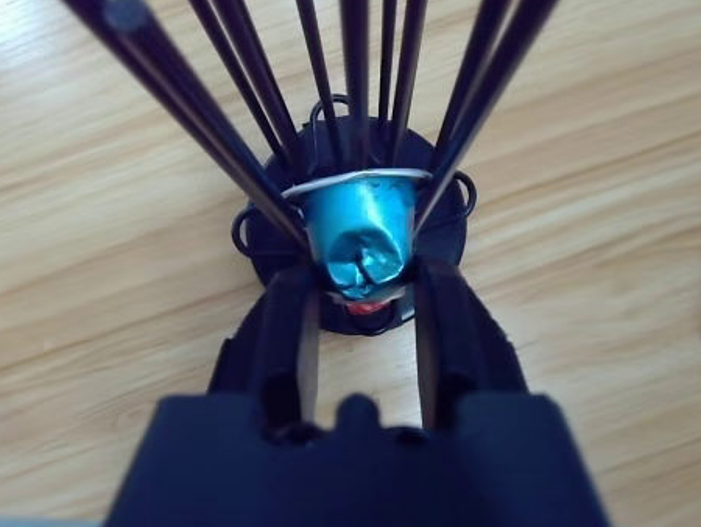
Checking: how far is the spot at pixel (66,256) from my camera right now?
24.0 centimetres

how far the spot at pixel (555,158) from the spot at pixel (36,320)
27.8 centimetres

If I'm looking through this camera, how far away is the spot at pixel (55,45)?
25.4 centimetres

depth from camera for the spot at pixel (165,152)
24.5 centimetres

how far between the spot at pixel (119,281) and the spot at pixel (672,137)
29.3 centimetres

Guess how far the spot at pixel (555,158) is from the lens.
23.9 centimetres

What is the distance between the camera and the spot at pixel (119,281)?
23.8 centimetres

